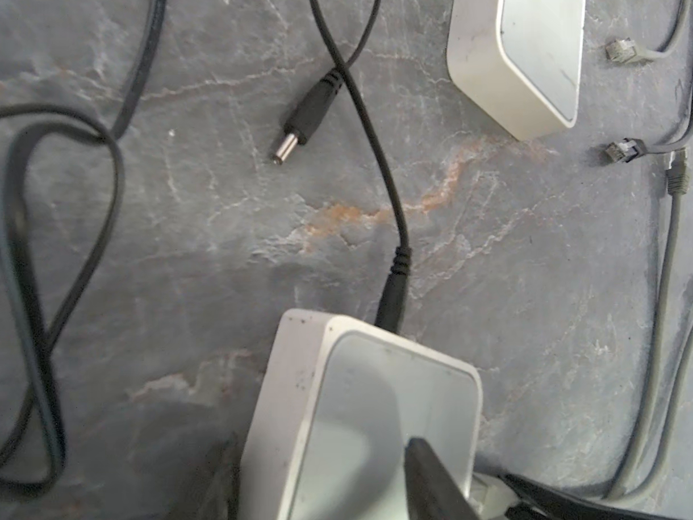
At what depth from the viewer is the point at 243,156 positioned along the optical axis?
0.337 ft

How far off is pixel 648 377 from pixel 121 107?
37.1 centimetres

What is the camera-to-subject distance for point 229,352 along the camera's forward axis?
3.92 inches

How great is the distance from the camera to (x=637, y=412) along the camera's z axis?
0.29 meters

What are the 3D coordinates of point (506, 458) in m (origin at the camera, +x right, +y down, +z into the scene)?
(0.071, 0.083, 0.183)

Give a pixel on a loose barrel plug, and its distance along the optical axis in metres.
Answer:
[303, 123], 0.108 metres

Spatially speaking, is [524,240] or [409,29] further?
[524,240]

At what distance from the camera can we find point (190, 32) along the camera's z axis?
94mm

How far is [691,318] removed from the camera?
1.292 feet

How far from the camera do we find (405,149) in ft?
0.47

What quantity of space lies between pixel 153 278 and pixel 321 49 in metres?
0.08

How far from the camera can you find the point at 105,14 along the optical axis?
0.08m

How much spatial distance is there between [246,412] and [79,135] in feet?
0.24

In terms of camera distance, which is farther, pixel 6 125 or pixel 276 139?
pixel 276 139

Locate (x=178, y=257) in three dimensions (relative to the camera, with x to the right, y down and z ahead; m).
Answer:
(-0.042, -0.001, 0.091)

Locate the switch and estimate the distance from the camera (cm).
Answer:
(368,430), 9.1 cm

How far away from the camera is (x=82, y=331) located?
7.8 cm

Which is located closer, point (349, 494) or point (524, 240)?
point (349, 494)

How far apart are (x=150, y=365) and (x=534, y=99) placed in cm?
16.9
